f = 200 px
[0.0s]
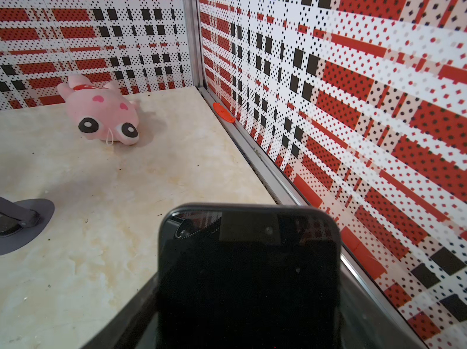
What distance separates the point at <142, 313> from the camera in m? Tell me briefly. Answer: Around 0.072 m.
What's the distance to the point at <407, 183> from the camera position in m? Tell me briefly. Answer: Close to 0.187 m.
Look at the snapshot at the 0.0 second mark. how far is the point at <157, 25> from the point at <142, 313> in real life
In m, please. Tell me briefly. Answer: Estimated: 0.682 m.
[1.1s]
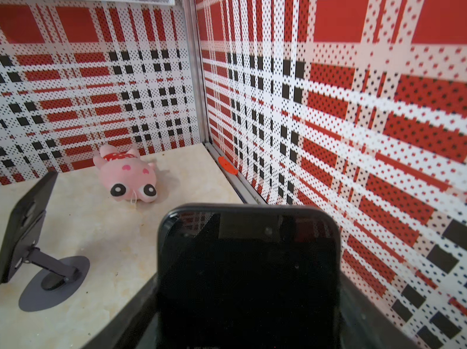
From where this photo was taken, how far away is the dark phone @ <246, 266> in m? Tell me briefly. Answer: 0.075 m.
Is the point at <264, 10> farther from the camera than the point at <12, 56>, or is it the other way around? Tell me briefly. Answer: That's the point at <12, 56>.
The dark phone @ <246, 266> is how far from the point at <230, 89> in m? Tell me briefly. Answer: Best guess: 0.504 m.
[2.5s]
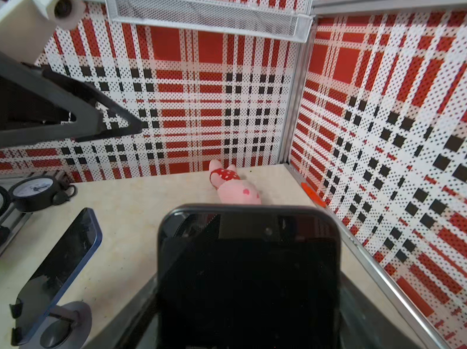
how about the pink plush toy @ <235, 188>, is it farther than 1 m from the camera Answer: No
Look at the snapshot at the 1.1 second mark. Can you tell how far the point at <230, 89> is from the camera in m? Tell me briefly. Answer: Roughly 0.517 m.
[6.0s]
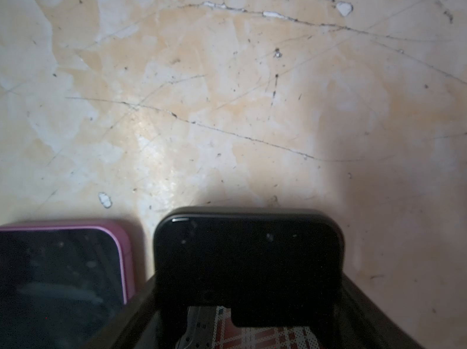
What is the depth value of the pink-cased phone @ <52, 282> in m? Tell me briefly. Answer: Approximately 0.097 m.
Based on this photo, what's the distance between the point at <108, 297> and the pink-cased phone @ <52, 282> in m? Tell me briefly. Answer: Around 0.027 m.
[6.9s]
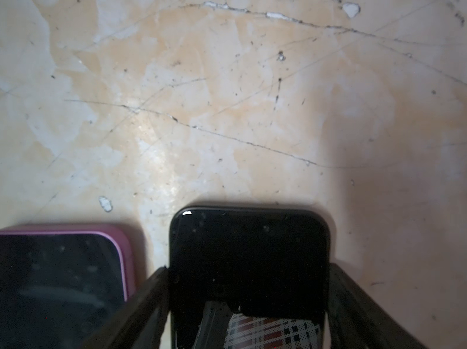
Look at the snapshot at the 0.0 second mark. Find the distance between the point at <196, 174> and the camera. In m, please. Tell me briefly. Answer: Close to 0.349 m.
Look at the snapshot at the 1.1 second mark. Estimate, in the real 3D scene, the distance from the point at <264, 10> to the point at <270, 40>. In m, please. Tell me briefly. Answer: My estimate is 0.044 m.
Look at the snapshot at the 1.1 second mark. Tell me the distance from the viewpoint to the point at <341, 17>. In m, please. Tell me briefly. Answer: Approximately 0.201 m.
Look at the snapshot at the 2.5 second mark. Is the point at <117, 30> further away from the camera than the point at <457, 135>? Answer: Yes
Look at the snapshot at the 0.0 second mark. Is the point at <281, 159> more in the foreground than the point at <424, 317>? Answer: No
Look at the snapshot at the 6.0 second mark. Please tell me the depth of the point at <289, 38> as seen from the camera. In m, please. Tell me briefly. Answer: The depth is 0.090 m.
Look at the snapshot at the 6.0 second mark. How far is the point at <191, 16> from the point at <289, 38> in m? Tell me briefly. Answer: approx 0.047 m
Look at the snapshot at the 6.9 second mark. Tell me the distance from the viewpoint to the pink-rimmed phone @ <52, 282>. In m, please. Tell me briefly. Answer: Roughly 0.097 m.
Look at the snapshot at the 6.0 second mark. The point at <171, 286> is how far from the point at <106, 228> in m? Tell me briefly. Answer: roughly 0.040 m
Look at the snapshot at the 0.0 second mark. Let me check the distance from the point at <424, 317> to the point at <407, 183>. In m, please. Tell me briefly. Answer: About 0.141 m apart.
